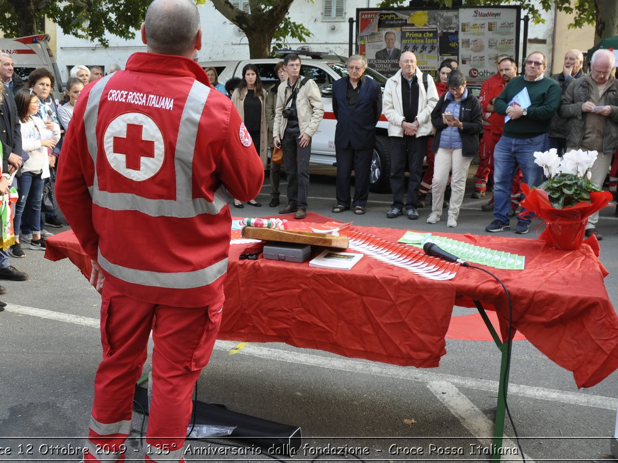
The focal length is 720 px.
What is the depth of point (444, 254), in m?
3.514
